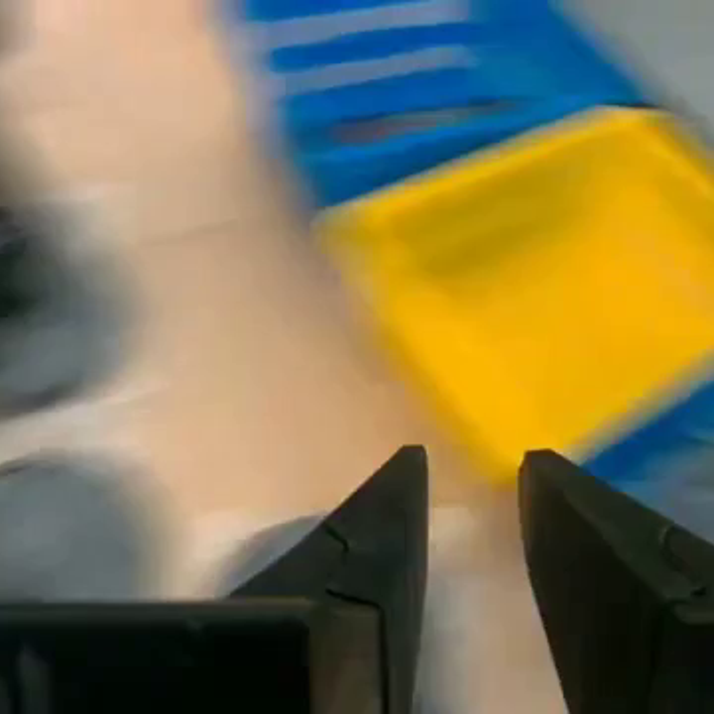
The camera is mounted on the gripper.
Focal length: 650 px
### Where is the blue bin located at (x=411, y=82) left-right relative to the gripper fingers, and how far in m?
Left 0.008 meters.

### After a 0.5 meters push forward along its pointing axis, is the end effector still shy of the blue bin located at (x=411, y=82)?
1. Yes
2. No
2. No

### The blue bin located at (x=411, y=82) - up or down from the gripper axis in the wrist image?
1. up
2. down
1. up

